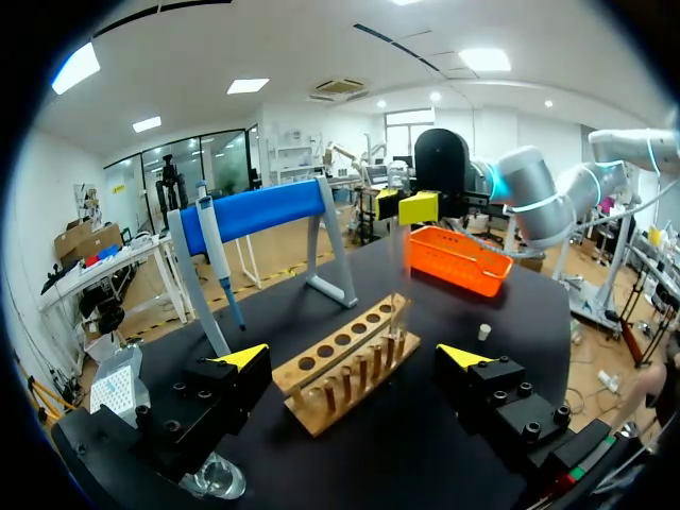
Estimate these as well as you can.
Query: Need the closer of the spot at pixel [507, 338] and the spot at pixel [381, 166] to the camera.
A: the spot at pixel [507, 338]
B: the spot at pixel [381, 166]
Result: A: the spot at pixel [507, 338]
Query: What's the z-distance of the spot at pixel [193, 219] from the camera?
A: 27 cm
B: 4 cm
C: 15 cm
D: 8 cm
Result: A: 27 cm
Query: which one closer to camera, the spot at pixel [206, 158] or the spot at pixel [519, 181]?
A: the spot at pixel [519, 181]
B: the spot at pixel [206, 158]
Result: A: the spot at pixel [519, 181]
